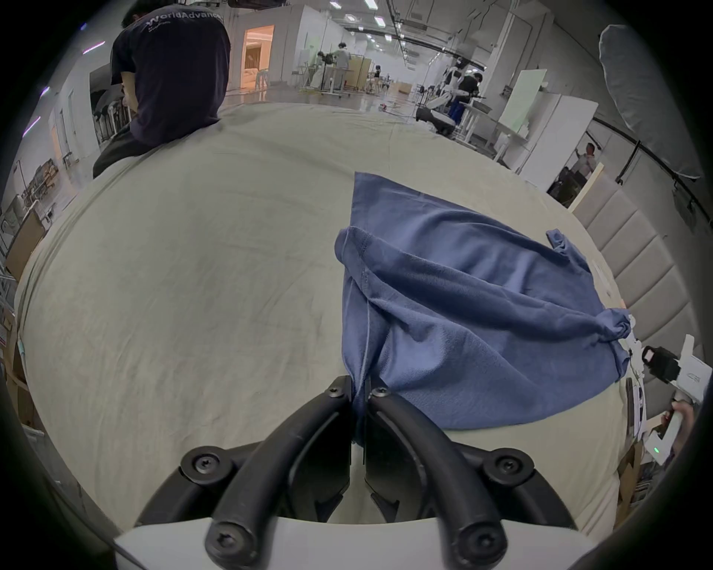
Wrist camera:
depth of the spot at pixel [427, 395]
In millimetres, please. Approximately 132 millimetres.
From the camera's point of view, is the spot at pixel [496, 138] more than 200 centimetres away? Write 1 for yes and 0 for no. 1
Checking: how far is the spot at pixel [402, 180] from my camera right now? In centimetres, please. Approximately 31.5 centimetres.
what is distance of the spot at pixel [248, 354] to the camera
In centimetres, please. Approximately 12.9 centimetres.
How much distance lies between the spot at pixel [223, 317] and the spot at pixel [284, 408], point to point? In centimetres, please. Approximately 8.1 centimetres.
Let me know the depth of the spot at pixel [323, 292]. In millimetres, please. Approximately 170 millimetres.
